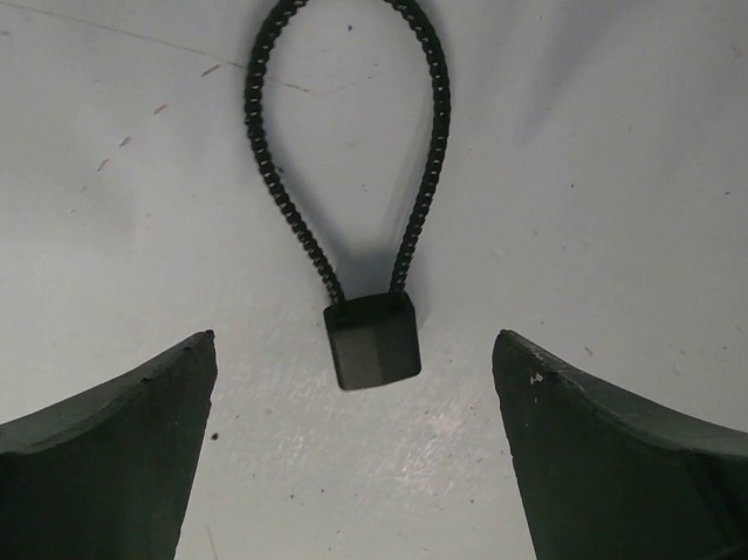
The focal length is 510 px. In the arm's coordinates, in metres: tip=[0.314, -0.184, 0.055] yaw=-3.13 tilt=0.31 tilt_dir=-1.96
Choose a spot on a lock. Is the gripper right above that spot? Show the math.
Lock: pixel (370, 320)
Going straight down, the gripper lands at: (340, 276)
Offset right in the picture ≈ 0.009 m
Offset up in the picture ≈ -0.014 m
Picture right, in the arm's axes = (cos(yaw), sin(yaw)) = (cos(-3.13), sin(-3.13)) = (-1.000, -0.012)
Picture up, in the arm's axes = (-sin(yaw), cos(yaw)) = (0.012, -1.000)
Move = offset right · picture right + offset up · picture up = 0.009 · (-1.000, -0.012) + (-0.014) · (0.012, -1.000) = (-0.009, 0.014) m
Goal = tip + move = (0.314, -0.184) + (-0.009, 0.014) = (0.305, -0.170) m
Distance to move = √((-0.009)² + 0.014²) = 0.017 m
Lined up (within 0.02 m)? 0.017 < 0.02, so yes
